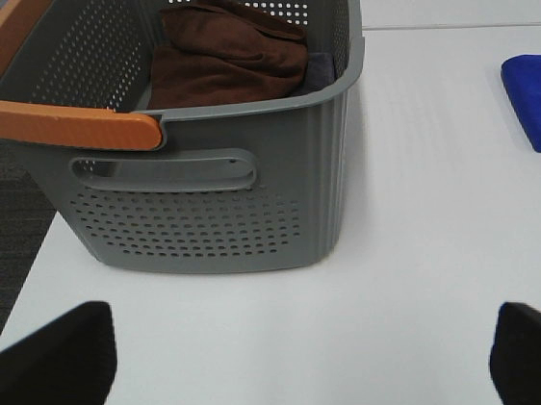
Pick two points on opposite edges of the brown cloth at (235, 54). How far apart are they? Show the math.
Actual size ≈ 18.0 cm
Edge pixels: (154, 54), (308, 54)
Apparent size = 308 - 154 = 154 px
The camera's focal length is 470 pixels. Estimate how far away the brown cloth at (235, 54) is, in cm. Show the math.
Depth = focal length * actual size / apparent size = 470 * 18.0 / 154 = 54.9 cm
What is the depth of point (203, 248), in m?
0.376
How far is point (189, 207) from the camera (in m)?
0.332
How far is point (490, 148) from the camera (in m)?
0.497
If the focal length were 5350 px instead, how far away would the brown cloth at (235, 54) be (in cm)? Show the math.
Depth = focal length * actual size / apparent size = 5350 * 18.0 / 154 = 625.3 cm
